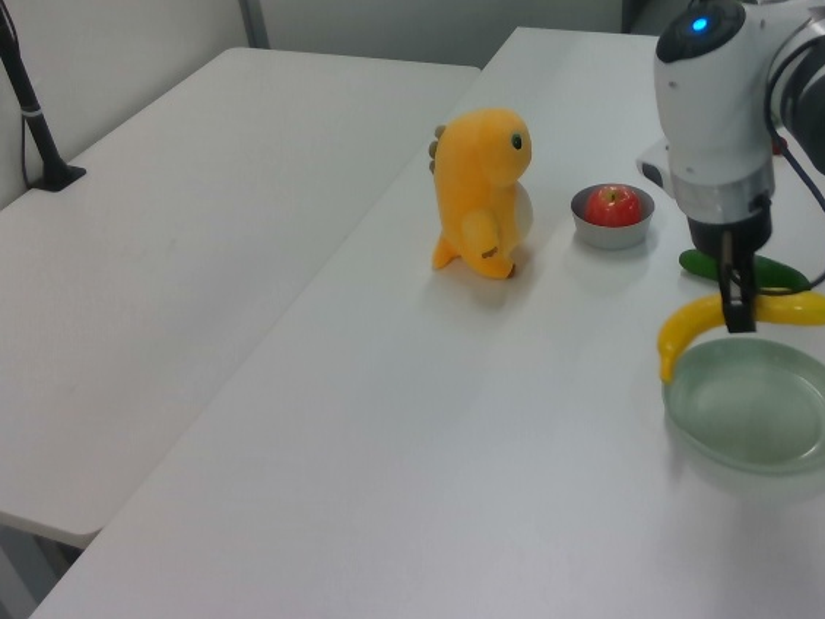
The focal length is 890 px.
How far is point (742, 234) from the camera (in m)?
0.804
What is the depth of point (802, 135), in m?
0.686
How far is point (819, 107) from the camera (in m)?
0.659
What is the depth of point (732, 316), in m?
0.855
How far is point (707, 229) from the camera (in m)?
0.811
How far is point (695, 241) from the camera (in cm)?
84.0
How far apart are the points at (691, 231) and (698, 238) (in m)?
0.014
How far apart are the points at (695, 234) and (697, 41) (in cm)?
20.7
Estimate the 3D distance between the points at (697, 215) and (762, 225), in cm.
6.6
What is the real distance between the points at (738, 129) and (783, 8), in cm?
10.4
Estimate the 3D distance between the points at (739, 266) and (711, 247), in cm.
3.4
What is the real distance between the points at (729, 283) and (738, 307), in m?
0.024
